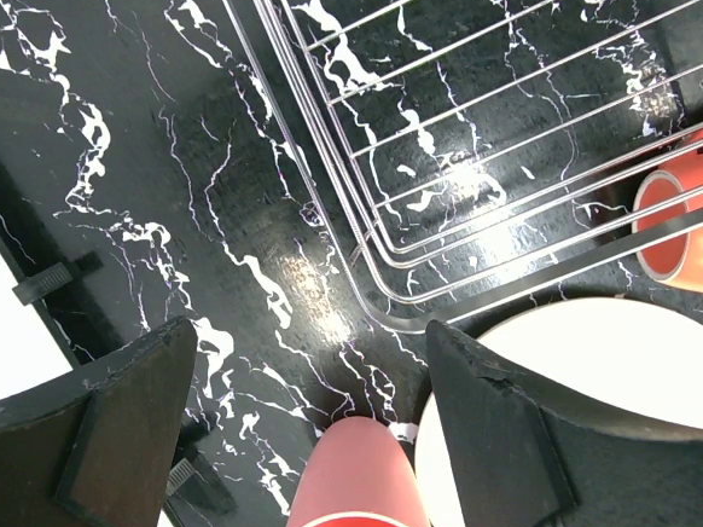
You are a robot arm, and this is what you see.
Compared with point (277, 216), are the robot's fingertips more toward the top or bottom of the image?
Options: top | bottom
bottom

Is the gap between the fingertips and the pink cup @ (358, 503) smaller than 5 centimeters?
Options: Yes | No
No

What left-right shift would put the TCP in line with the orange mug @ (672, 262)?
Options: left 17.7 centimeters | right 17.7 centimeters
right 17.7 centimeters

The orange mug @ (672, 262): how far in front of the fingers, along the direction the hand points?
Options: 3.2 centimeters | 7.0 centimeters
7.0 centimeters

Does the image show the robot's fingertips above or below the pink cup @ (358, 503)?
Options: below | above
above

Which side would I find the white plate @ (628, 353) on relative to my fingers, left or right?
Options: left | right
right

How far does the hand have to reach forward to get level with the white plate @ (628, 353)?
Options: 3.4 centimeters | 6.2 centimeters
6.2 centimeters

